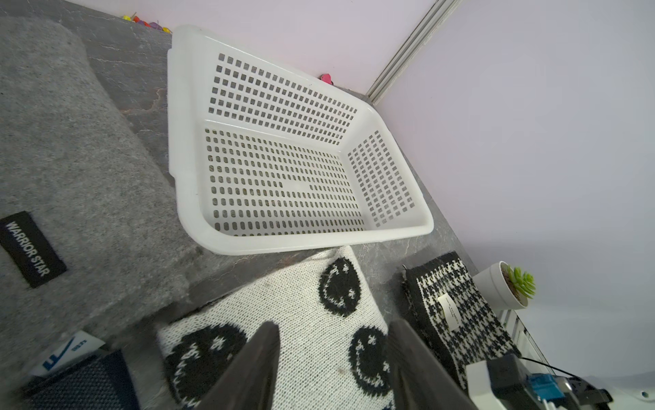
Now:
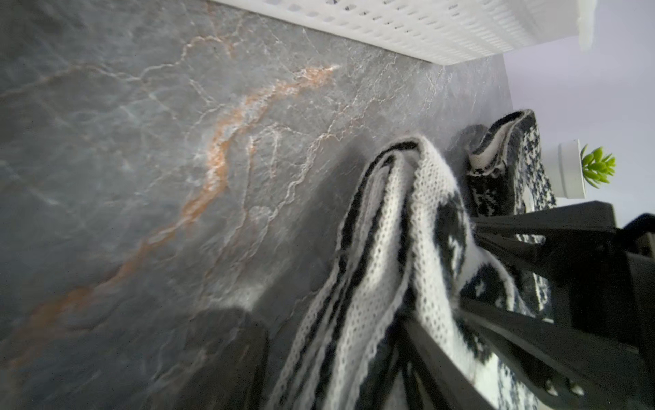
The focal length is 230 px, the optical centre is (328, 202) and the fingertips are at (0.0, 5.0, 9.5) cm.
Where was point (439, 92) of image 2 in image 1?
[372, 248]
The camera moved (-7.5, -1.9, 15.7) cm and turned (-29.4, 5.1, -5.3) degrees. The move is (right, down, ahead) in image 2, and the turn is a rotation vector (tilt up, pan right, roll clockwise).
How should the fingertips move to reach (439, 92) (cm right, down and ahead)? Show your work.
Match in image 1: (372, 248)
Lens distortion: small
With the camera's turn undone = (372, 248) rotated by (29.4, -5.1, 5.3) degrees = (353, 130)
Parallax in x = 353 - 439 = -86 px
Pixels from centre = 353 - 328 = 25 px
Depth = (focal length · move right - pixels from centre · move ahead) / parallax = (230 · (-7.5) - 25 · 15.7) / (-86) = (-1725 - 392.5) / (-86) = -2117.5 / (-86) = 24.6 cm
Right of the camera ≈ 11.9 cm
Down from the camera ≈ -10.9 cm
Offset = (right, down, depth) - fingertips = (11.9, -10.9, 24.6) - (0.0, 5.0, 9.5) = (11.9, -15.9, 15.1) cm
Would the fingertips close on that exact spot? no
